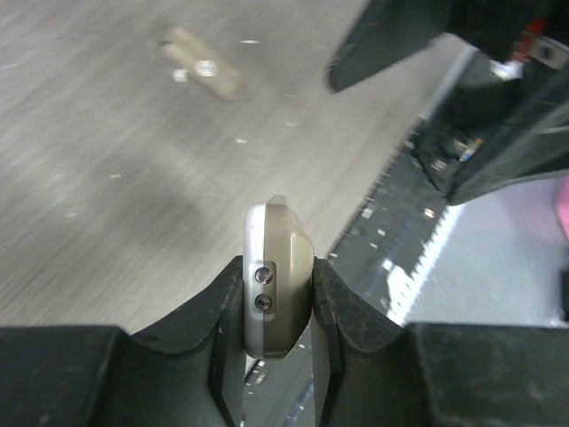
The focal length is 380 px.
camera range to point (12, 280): 8 in
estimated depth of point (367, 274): 15 in
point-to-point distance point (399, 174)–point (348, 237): 4 in
